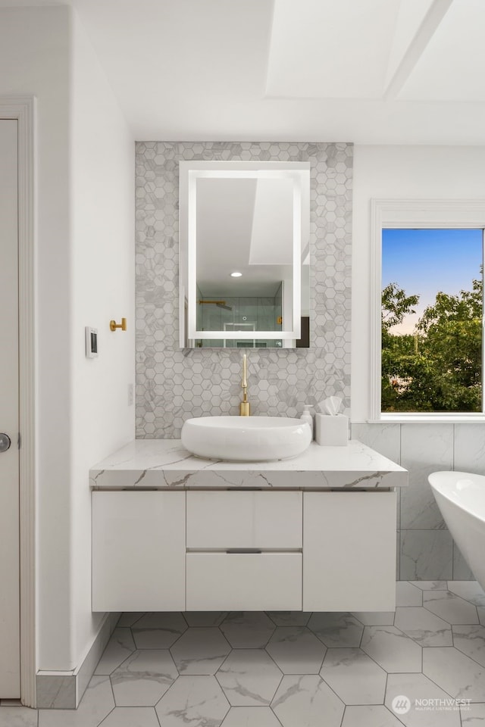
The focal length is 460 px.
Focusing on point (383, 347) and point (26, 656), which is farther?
point (383, 347)

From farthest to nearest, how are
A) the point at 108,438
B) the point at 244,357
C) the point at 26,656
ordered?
the point at 244,357, the point at 108,438, the point at 26,656

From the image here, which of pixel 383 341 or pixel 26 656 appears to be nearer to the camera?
pixel 26 656

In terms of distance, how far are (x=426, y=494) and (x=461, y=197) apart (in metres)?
1.63

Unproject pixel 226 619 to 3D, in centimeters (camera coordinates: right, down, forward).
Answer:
(-7, 121, 216)

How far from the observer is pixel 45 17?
1541mm

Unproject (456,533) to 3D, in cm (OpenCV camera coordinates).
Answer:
(95, 76, 204)

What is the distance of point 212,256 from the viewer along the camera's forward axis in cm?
244

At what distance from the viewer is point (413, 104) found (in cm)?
210

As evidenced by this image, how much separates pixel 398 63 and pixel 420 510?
7.02 feet

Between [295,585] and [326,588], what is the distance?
123mm

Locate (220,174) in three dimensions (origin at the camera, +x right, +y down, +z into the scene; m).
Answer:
(-0.11, -1.00, 2.41)

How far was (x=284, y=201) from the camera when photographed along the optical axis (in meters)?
2.43

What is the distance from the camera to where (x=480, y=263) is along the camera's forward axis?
8.89 feet

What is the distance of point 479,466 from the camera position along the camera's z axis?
2.51 metres

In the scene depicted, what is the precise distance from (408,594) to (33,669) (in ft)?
5.84

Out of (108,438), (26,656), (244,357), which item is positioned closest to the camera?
(26,656)

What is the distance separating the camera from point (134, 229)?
2.44 meters

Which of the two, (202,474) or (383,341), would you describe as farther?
(383,341)

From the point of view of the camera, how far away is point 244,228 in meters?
2.42

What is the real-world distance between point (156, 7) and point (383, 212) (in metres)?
1.47

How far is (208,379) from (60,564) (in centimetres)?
116

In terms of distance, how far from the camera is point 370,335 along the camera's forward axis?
2488 mm
